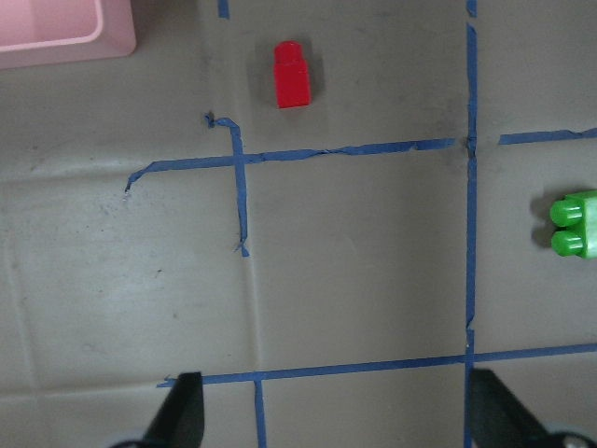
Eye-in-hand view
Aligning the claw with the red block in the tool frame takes 2.1 centimeters to the left and 17.1 centimeters up.
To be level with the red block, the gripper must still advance 25.6 centimeters.
